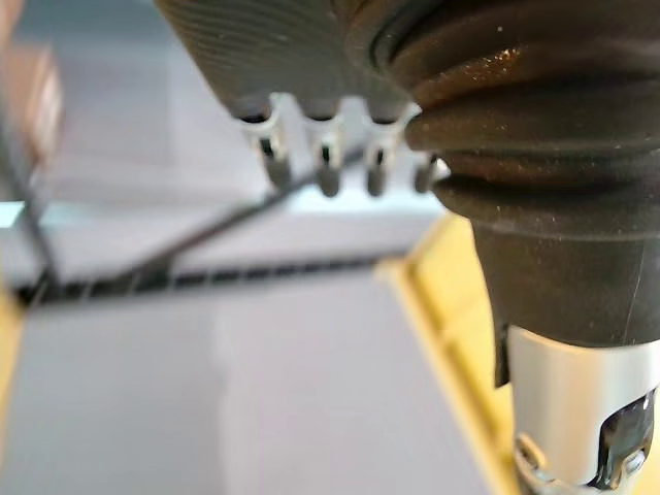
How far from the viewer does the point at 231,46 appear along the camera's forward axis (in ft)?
0.235

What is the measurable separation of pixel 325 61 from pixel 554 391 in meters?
0.097

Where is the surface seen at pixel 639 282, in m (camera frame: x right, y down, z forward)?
(0.055, 0.005, 0.058)

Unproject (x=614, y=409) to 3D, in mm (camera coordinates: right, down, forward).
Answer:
(58, 32, 66)

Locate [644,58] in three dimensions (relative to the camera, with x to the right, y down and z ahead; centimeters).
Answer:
(4.1, -2.7, 4.2)

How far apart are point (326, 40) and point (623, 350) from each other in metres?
0.090

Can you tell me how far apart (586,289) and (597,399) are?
0.026 meters

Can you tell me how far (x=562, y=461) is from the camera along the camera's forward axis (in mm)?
78

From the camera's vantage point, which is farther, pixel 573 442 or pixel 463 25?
pixel 573 442

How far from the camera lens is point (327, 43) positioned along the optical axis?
7.2 centimetres

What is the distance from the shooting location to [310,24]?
2.57 inches

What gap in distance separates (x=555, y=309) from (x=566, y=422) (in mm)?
31

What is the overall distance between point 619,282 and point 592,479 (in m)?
0.058

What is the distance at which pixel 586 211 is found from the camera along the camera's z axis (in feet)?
0.161

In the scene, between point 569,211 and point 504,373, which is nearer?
point 569,211

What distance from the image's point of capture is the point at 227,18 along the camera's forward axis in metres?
0.073

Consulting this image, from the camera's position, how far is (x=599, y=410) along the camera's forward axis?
68mm

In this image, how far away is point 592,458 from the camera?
0.249 feet

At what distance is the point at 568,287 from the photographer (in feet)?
0.204

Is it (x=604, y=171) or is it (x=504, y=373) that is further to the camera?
(x=504, y=373)
